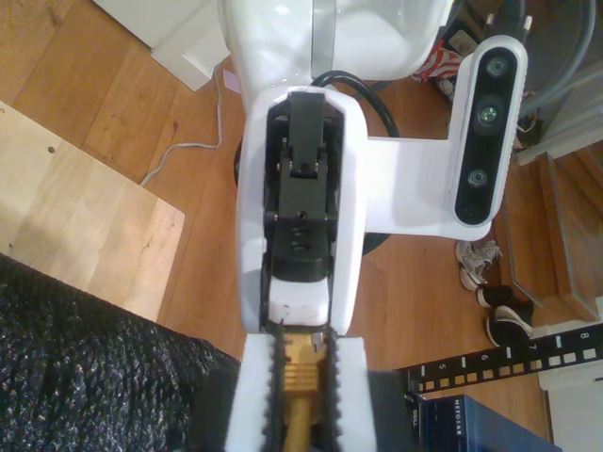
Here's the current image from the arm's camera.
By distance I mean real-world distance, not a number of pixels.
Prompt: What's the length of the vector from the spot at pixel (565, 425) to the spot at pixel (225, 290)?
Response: 2.499 metres

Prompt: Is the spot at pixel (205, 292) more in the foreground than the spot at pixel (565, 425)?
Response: yes

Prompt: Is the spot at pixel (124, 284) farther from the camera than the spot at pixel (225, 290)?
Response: no

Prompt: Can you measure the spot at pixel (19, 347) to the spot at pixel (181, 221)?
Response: 0.336 metres

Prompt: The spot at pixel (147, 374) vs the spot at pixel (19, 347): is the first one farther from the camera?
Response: yes

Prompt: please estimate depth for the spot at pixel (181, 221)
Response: 0.784 metres

